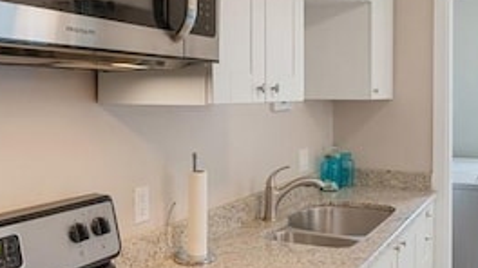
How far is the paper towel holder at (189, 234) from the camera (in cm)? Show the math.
Endpoints: (190, 193), (193, 265)
True span ≈ 22.6 cm
Apparent span = √((193 − 190)² + (265 − 193)²) = 72 px
Focal length ≈ 530 px
Depth = focal length × true span ÷ apparent span = 530 × 22.6 ÷ 72 = 166.4 cm
